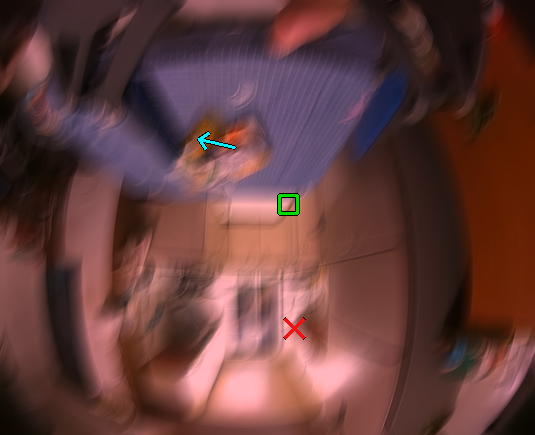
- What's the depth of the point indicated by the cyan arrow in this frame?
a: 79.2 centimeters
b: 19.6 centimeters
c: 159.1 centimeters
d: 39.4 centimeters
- d
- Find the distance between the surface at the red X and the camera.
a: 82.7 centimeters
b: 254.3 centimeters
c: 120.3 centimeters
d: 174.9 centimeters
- b
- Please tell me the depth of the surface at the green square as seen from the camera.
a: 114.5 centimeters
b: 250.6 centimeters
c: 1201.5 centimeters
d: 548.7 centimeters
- b
